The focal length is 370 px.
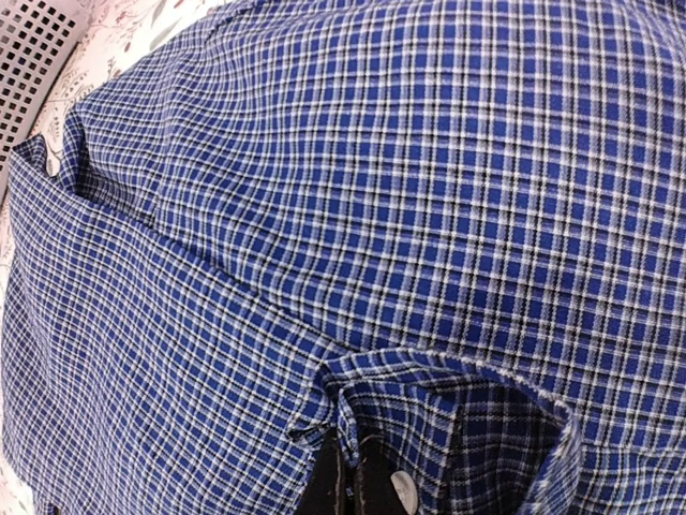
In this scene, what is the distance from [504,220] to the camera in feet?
0.289

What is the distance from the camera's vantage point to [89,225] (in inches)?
5.71

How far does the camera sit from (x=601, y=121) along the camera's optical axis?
8.0 cm

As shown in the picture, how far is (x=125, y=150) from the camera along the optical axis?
0.150 metres

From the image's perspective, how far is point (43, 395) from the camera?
0.495 ft

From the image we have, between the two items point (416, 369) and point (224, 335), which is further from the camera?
point (224, 335)

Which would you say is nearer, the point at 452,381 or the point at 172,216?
the point at 452,381

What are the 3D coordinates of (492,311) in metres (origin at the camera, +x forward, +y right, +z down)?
(0.086, 0.037, 0.014)

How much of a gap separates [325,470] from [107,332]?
12.2 cm

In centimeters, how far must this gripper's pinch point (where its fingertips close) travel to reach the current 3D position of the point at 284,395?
2.3

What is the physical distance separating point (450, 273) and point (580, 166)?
4.6 centimetres

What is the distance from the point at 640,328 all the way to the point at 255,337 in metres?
0.109

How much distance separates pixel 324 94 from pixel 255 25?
6.0 cm

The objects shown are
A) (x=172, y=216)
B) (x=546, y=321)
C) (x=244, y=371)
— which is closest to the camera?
(x=546, y=321)

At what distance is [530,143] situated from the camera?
0.088 meters

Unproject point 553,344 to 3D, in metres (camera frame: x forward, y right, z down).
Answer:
(0.079, 0.052, 0.022)

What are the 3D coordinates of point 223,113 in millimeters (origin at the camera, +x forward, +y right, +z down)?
(131, -48, -56)

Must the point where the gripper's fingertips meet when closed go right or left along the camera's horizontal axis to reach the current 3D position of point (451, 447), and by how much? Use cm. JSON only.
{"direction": "right", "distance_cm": 2.5}

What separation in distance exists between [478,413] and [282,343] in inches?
2.27

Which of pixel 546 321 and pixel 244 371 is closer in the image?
pixel 546 321

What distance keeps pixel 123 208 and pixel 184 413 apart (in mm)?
100

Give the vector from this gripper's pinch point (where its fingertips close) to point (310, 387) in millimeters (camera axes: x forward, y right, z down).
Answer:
(4, -11, -15)

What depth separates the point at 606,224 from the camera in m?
0.077

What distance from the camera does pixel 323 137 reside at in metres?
0.109

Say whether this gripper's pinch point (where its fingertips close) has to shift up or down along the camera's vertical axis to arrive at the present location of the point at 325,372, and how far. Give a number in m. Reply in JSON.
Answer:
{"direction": "up", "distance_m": 0.021}

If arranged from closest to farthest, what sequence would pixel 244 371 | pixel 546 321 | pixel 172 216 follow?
pixel 546 321
pixel 244 371
pixel 172 216

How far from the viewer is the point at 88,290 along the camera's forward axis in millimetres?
143
